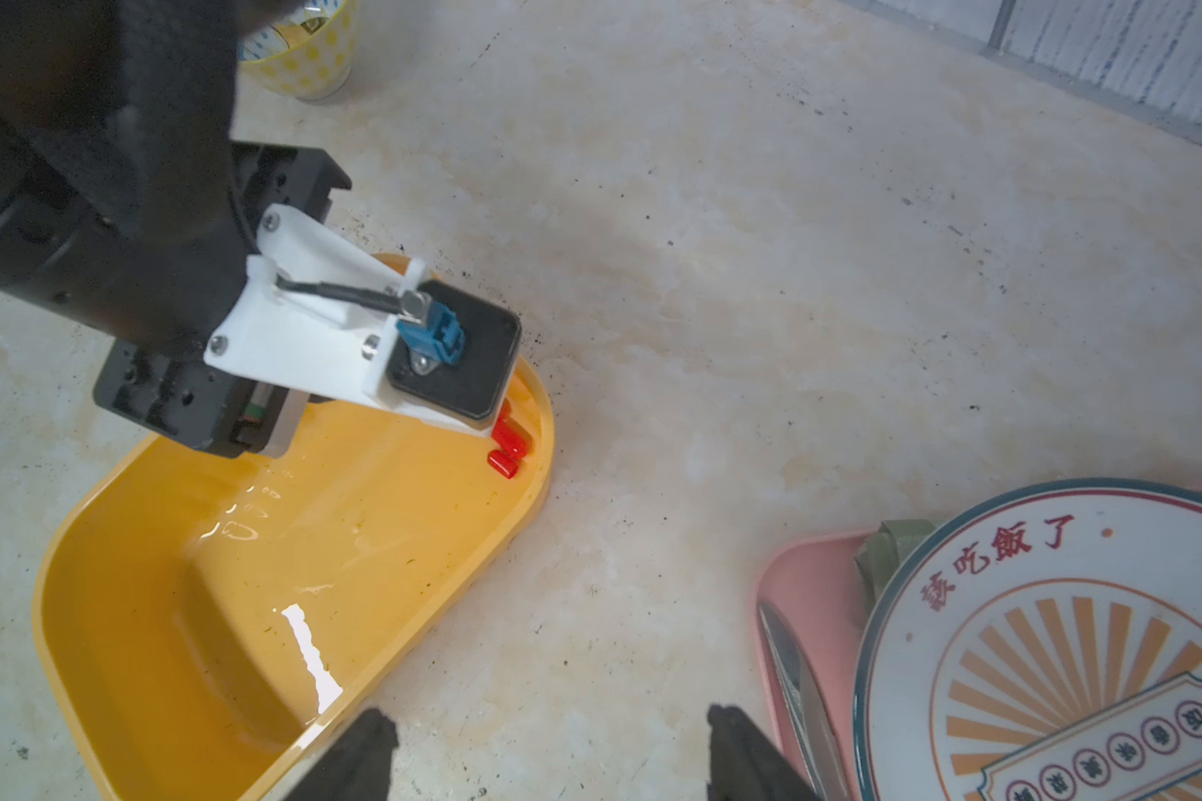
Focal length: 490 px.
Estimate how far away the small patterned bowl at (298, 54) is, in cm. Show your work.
Actual size ≈ 8.0 cm
Edge pixels: (262, 85), (358, 13)
Size in the image = √((358 − 262)² + (85 − 13)²) = 120 px
Depth = focal length × actual size ÷ size in the image = 490 × 8.0 ÷ 120 = 32.7 cm
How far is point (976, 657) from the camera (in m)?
0.21
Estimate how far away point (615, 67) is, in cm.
34.9
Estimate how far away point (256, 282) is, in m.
0.15
